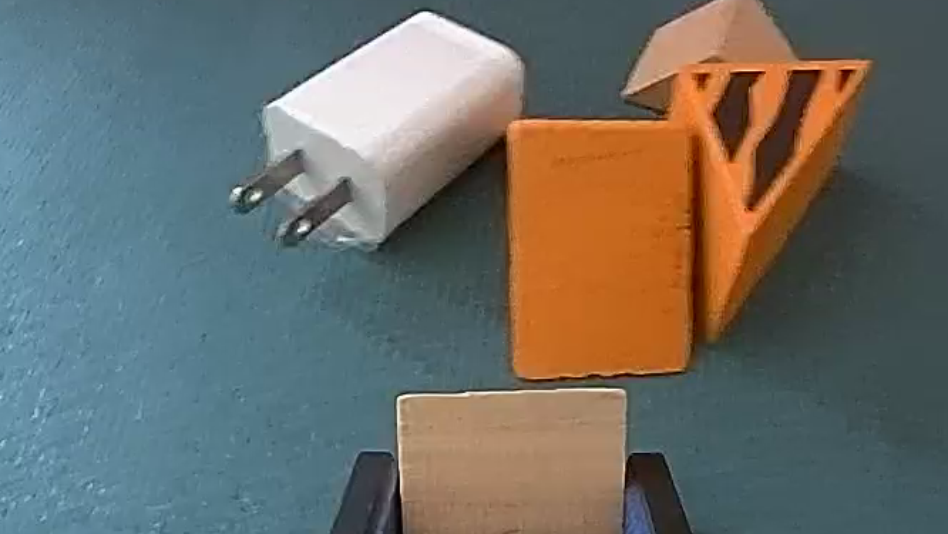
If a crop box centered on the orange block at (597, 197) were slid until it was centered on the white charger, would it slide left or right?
Left.

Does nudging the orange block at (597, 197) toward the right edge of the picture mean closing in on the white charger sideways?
No.

